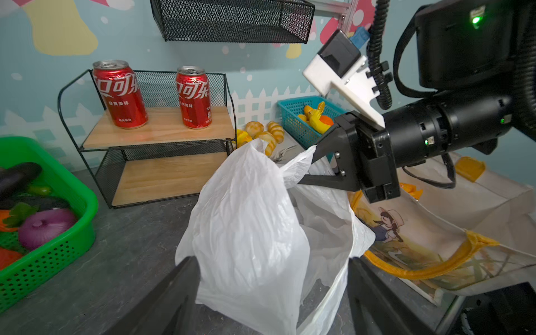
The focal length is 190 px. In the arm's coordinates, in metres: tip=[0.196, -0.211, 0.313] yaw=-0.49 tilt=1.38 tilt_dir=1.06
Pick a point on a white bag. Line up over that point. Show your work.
White bag: at (246, 220)
Where the gripper would land: (262, 296)
Gap right in the picture ≈ -0.014 m
Gap up in the picture ≈ 0.033 m
Picture right, in the arm's axes = (cos(yaw), sin(yaw)) = (cos(-0.49), sin(-0.49)) = (0.882, -0.471)
Picture up, in the arm's axes = (-sin(yaw), cos(yaw)) = (0.471, 0.882)
Move = gap right × picture right + gap up × picture up = -0.014 × (0.882, -0.471) + 0.033 × (0.471, 0.882) = (0.003, 0.036) m
Target = tip + move = (0.196, -0.211) + (0.003, 0.036) = (0.199, -0.175) m
Distance to move = √(0.003² + 0.036²) = 0.036 m
Lined up already (within 0.02 m)? 0.036 ≥ 0.02, so no
